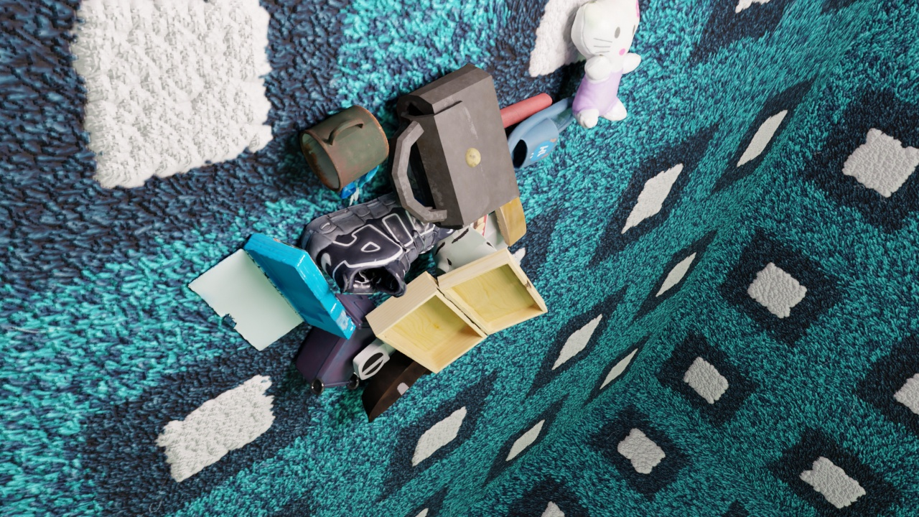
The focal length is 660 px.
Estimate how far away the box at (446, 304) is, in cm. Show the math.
Opposite edges: (380, 339), (518, 264)
True size ≈ 27.0 cm
Size in pixels = √((518 − 380)² + (339 − 264)²) = 157 px
Depth = focal length × true size ÷ size in pixels = 660 × 27.0 ÷ 157 = 113.5 cm
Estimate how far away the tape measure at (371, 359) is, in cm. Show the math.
Opposite edges: (386, 343), (355, 375)
True size ≈ 7.6 cm
Size in pixels = √((386 − 355)² + (375 − 343)²) = 45 px
Depth = focal length × true size ÷ size in pixels = 660 × 7.6 ÷ 45 = 111.5 cm
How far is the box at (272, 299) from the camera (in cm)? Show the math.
Opposite edges: (255, 233), (342, 338)
True size ≈ 19.8 cm
Size in pixels = √((342 − 255)² + (338 − 233)²) = 136 px
Depth = focal length × true size ÷ size in pixels = 660 × 19.8 ÷ 136 = 96.1 cm
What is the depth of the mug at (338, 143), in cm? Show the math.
Opposite edges: (310, 167), (379, 122)
True size ≈ 10.2 cm
Size in pixels = √((379 − 310)² + (167 − 122)²) = 82 px
Depth = focal length × true size ÷ size in pixels = 660 × 10.2 ÷ 82 = 82.1 cm
